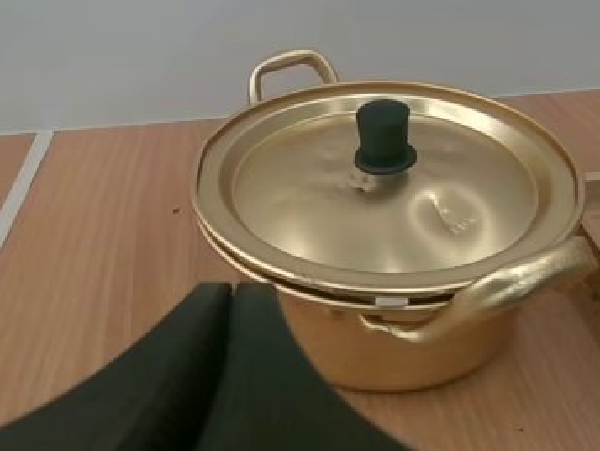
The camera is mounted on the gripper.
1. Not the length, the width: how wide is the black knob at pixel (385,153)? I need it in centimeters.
2.0cm.
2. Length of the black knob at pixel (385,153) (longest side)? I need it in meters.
0.032m.
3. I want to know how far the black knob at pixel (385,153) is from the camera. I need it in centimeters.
27.8cm.
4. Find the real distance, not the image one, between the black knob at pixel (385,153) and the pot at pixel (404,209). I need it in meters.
0.028m.
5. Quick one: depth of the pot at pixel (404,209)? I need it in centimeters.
26.1cm.
